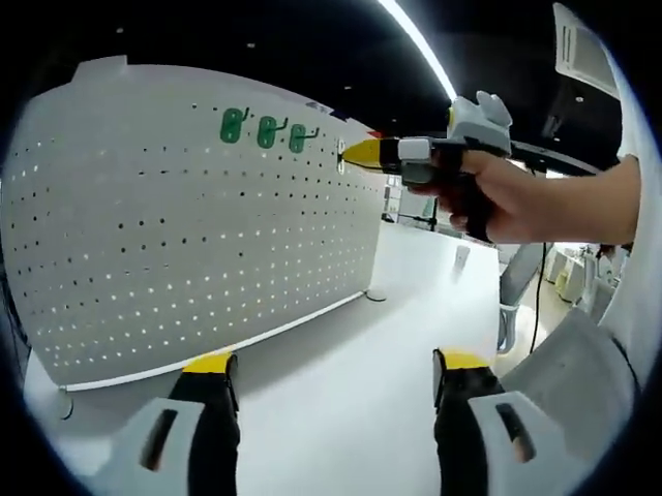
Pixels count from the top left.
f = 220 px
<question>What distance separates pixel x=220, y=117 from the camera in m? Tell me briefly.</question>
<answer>0.193 meters.</answer>
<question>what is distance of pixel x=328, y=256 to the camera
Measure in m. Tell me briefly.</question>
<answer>Looks like 0.407 meters.</answer>
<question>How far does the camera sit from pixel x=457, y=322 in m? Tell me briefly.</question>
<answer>Somewhere near 0.432 meters.</answer>
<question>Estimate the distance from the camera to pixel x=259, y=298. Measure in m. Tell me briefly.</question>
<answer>Somewhere near 0.311 meters.</answer>
